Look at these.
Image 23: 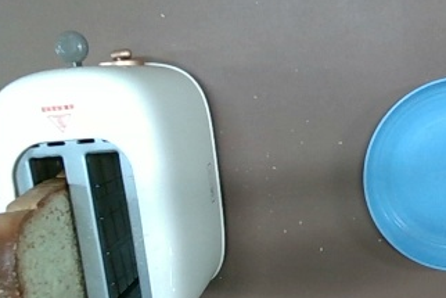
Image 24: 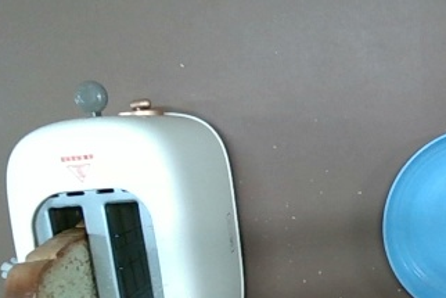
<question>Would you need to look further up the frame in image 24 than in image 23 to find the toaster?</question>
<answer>No.</answer>
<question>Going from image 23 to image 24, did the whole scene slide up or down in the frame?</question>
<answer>Down.</answer>
